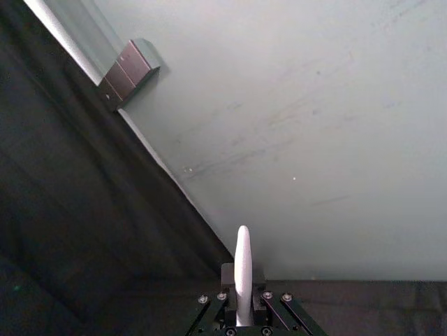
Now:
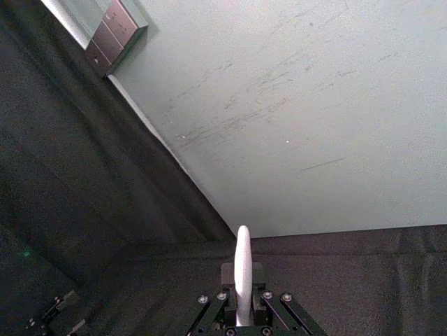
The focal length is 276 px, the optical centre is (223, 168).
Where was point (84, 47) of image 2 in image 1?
[97, 84]
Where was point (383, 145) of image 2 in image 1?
[388, 185]
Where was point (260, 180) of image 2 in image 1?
[266, 214]
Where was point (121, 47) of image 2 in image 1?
[133, 86]
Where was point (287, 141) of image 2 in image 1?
[294, 177]
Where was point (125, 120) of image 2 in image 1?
[133, 153]
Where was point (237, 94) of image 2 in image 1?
[245, 133]
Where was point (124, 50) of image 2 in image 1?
[136, 88]
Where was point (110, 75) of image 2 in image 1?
[120, 110]
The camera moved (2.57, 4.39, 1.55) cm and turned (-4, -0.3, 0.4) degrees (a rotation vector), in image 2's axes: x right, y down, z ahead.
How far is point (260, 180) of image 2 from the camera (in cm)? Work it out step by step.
Same point in image 1: (266, 214)
Lens distortion: small
With the camera's turn undone = (266, 214) rotated by (4, 0.3, -0.4) degrees = (267, 194)
Disparity in y = 194 - 180 = 14 px
Pixels from centre = 194 - 168 = 26 px
Depth = (focal length × move down - pixels from centre × move ahead) / disparity = (276 × 4.39 - 26 × 1.55) / 14 = (1211.64 - 40.3) / 14 = 1171.34 / 14 = 83.7 cm
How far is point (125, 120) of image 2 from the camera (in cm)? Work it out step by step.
Same point in image 1: (133, 153)
Lens distortion: small
With the camera's turn undone = (133, 153) rotated by (4, 0.3, -0.4) degrees = (134, 134)
Disparity in y = 134 - 120 = 14 px
Pixels from centre = 134 - 168 = -34 px
Depth = (focal length × move down - pixels from centre × move ahead) / disparity = (276 × 4.39 - (-34) × 1.55) / 14 = (1211.64 - (-52.7)) / 14 = 1264.34 / 14 = 90.3 cm
